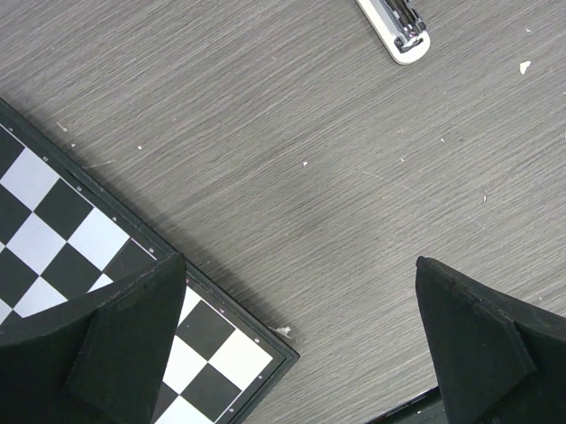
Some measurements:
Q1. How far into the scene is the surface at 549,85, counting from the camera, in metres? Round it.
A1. The camera is separated from the surface at 549,85 by 0.28 m.

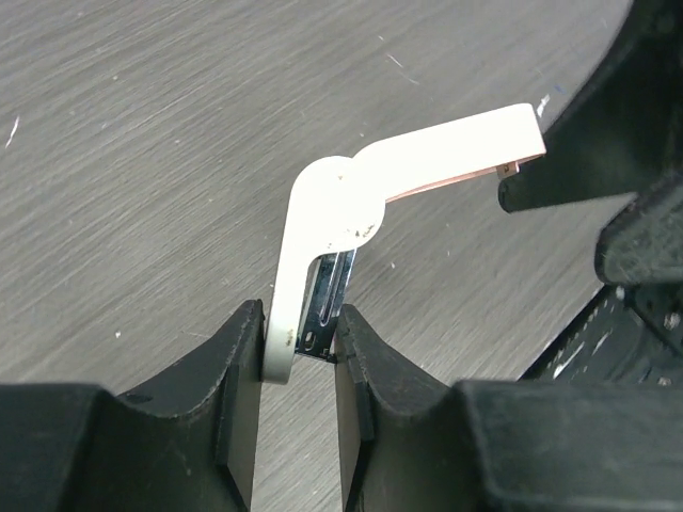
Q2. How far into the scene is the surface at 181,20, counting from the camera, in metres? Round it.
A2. The camera is separated from the surface at 181,20 by 0.37 m.

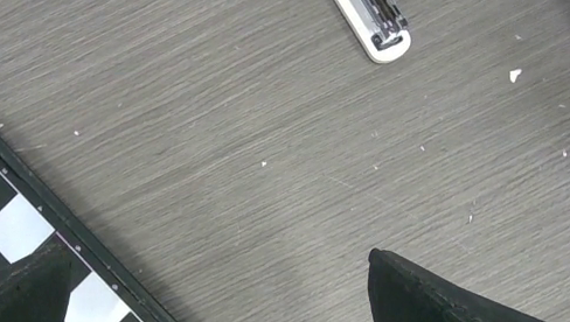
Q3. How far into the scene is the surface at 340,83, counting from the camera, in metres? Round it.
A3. The camera is separated from the surface at 340,83 by 0.36 m.

